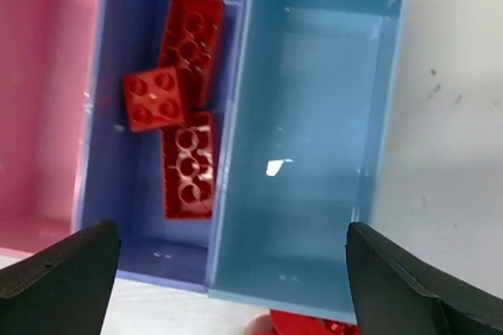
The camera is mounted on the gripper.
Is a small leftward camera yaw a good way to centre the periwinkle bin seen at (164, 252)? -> Yes.
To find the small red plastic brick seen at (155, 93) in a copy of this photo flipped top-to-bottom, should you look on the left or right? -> Left.
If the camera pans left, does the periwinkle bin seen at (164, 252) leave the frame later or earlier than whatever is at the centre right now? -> Later.
